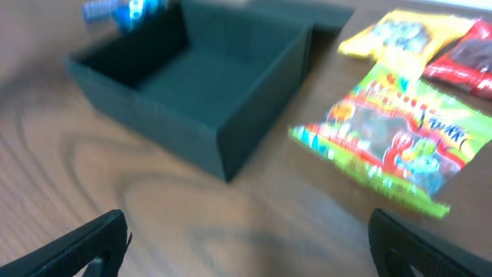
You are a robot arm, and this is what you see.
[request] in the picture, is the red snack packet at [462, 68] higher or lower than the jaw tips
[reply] Higher.
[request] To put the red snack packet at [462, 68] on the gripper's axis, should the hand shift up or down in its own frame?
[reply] Up.
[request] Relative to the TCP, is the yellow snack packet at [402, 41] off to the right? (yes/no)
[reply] Yes.
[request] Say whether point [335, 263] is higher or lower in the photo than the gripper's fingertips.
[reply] Lower.
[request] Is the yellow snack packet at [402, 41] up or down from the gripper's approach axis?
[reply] Up.
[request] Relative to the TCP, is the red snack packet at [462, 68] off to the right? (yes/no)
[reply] Yes.
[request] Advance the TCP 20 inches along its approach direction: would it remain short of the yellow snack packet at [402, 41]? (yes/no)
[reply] No.
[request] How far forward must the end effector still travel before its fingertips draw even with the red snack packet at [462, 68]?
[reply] 234 millimeters.
